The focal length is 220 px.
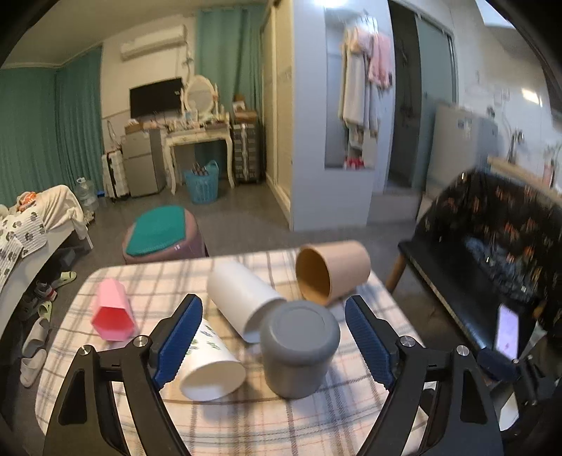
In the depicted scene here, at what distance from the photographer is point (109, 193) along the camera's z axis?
2.202m

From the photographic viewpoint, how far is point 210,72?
1.950 meters

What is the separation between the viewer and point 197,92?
201.8 centimetres

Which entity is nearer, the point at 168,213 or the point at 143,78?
the point at 168,213

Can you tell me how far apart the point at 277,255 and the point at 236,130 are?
2.079m

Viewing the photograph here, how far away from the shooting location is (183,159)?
2.364 meters

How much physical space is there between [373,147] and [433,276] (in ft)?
3.752

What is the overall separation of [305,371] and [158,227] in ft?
2.061

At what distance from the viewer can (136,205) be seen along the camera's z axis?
2101 millimetres

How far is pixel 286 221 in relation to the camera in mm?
1680

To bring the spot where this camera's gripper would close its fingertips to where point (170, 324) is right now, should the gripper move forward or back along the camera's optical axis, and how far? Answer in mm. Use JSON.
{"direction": "back", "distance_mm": 49}

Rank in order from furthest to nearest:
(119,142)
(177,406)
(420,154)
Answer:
(119,142) > (420,154) > (177,406)

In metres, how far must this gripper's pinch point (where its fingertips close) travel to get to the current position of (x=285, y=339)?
0.048

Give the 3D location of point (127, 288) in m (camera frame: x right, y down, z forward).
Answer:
(-0.268, 0.090, 0.328)

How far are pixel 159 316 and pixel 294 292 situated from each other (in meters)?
0.216

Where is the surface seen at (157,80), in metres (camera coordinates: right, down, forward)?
(-1.436, -1.999, 1.847)

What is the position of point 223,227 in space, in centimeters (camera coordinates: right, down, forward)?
(-37.3, -10.1, 161.1)

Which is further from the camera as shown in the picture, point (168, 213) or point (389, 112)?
point (389, 112)

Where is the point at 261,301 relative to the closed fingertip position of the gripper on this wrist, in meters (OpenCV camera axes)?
(-0.012, 0.032, 0.098)

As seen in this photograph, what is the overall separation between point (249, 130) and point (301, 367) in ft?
7.670

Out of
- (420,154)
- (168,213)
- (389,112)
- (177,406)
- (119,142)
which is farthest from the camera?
(119,142)

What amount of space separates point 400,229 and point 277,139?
4.280ft

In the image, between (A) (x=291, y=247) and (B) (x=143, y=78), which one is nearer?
(A) (x=291, y=247)

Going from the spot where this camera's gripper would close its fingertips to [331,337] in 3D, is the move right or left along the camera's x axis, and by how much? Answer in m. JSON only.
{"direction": "right", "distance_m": 0.046}

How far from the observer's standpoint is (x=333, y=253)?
280 millimetres

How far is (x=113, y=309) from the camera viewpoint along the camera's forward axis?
218mm

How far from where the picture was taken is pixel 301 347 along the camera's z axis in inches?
5.82
